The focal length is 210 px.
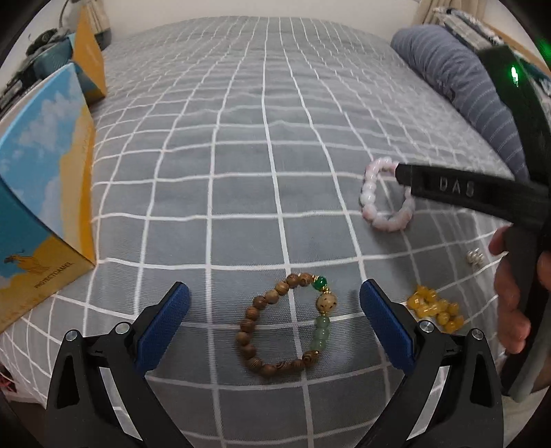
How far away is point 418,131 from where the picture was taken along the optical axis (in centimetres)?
24.1

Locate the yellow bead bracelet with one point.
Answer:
(436, 308)

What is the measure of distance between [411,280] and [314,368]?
3.61 inches

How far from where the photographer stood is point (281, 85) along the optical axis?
262 mm

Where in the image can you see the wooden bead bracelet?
(284,326)

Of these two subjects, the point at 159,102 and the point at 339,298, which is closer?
the point at 339,298

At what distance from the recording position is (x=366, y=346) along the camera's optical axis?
0.337ft

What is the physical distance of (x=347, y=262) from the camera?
13.2cm

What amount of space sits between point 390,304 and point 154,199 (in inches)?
6.59

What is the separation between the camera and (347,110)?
0.233m

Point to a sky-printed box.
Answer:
(41, 193)

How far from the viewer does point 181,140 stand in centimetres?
17.6

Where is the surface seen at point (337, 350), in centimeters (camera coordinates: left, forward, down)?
(-3.6, 10.2, 7.1)

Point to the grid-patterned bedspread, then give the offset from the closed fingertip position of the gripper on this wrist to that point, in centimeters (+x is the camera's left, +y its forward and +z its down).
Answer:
(241, 138), offset (2.9, 5.0, -11.5)

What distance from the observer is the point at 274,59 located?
36.1 centimetres

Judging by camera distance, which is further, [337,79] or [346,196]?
[337,79]

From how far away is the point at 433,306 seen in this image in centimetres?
11.3

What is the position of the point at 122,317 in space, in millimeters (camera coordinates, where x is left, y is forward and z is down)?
(95, 99, 57)

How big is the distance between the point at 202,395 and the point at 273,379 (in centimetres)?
4.1

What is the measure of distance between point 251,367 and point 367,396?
2.81 inches

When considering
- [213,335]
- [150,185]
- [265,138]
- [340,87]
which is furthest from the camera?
[340,87]
